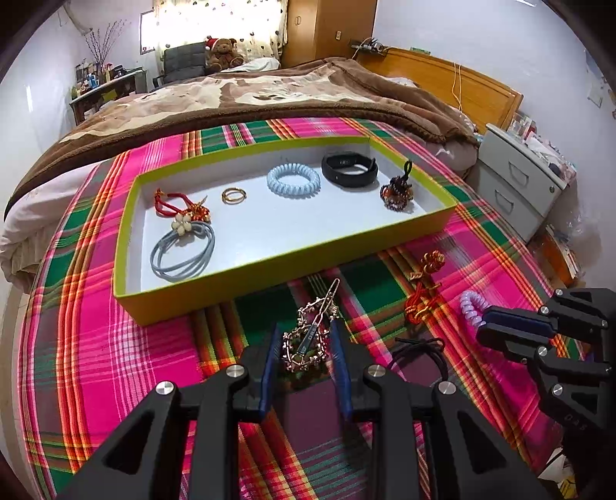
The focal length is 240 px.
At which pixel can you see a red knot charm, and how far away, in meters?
[424,292], 0.159 meters

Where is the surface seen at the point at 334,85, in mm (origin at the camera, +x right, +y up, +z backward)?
(179, 1067, -1101)

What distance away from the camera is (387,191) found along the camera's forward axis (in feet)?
0.723

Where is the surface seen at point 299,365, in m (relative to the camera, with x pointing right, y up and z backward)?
(-0.003, -0.054, -0.119)

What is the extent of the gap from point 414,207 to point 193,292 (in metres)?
0.221

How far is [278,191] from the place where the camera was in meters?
0.212

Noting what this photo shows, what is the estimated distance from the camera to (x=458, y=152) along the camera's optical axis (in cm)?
64.8

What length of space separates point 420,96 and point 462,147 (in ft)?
1.045

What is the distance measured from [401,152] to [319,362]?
0.338m

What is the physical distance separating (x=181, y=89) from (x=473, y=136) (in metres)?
1.479

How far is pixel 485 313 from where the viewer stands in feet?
0.396

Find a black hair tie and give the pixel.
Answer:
[419, 346]

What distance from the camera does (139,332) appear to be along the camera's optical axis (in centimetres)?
12.1

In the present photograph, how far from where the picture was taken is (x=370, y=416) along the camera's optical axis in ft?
0.213

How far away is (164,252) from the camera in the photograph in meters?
0.160

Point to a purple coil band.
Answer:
(471, 308)

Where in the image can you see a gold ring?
(232,195)

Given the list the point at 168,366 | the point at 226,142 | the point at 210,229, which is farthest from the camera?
the point at 226,142

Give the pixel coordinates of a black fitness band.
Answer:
[350,170]

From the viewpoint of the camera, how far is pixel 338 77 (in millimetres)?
1165

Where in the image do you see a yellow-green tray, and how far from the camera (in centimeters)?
(238, 277), 12.7 centimeters

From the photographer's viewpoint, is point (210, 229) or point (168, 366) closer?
point (168, 366)

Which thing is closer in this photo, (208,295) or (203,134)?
(208,295)
